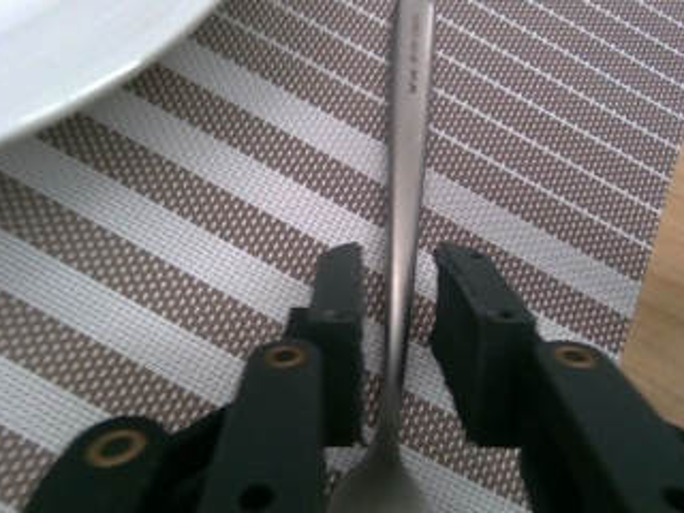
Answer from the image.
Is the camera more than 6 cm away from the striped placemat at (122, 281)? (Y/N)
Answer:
Y
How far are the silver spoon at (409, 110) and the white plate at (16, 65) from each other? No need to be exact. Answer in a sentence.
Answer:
I'd say 9 cm.
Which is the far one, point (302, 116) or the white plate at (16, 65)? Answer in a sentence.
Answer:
Point (302, 116) is the more distant one.
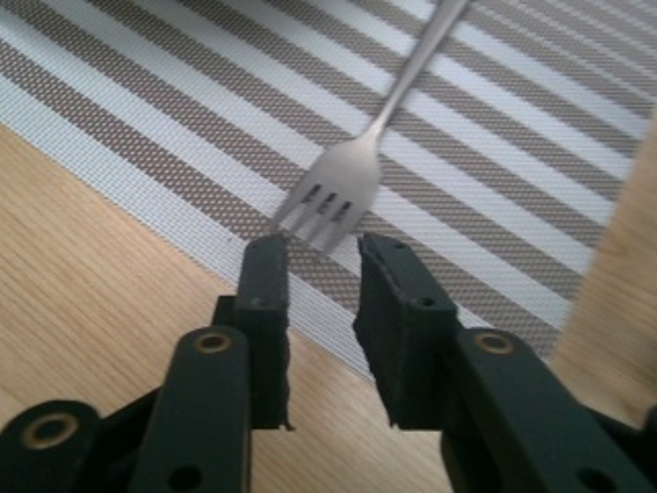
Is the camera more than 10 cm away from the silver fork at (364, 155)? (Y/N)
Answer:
Y
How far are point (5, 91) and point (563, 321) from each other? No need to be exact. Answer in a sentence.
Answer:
I'd say 21 cm.
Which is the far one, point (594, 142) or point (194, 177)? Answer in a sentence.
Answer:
Point (594, 142) is the more distant one.
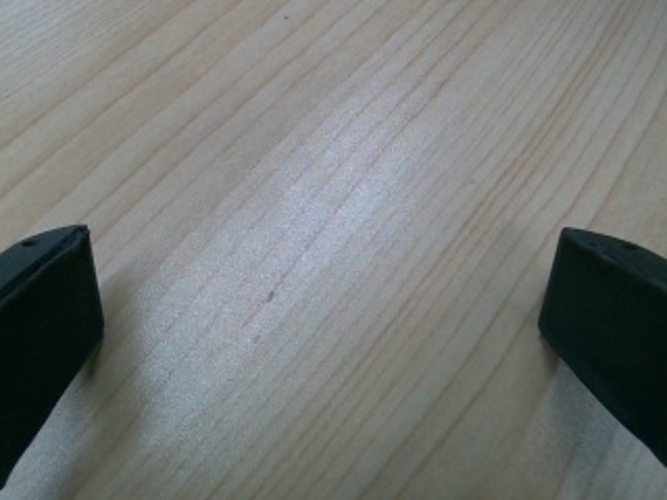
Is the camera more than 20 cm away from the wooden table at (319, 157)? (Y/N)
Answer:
N
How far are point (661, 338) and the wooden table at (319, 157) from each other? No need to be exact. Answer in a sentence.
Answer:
I'd say 8 cm.
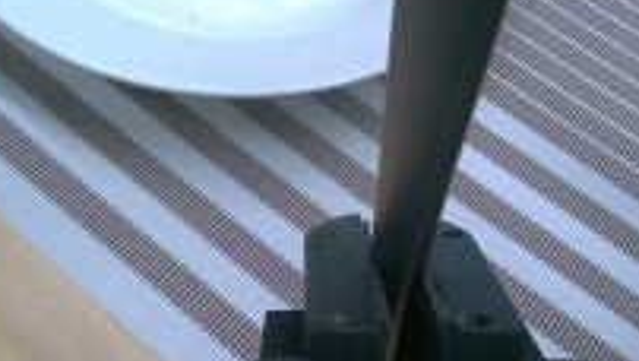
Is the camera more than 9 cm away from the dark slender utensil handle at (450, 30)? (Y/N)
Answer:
N
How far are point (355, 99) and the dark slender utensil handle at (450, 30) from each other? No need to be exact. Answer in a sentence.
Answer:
I'd say 19 cm.
